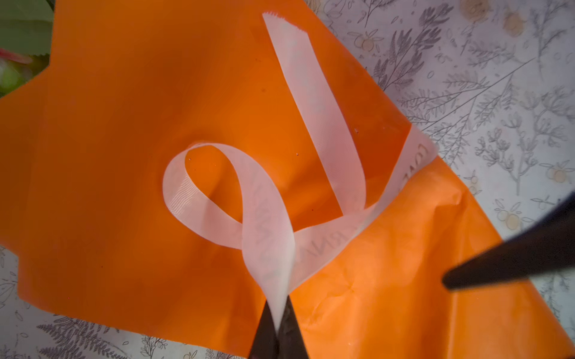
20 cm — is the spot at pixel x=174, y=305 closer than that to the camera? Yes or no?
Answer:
Yes.
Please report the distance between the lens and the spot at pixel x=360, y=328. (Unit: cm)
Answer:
Somewhere near 13.7 cm.
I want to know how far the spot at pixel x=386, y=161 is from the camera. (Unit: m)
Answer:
The spot at pixel x=386, y=161 sits about 0.140 m away.
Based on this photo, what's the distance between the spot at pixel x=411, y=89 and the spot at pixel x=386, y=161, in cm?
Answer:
Straight line: 8.7 cm.
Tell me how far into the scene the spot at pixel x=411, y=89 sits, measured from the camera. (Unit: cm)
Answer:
Maybe 17.9 cm.
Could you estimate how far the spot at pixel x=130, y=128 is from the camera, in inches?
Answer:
About 5.1 in.
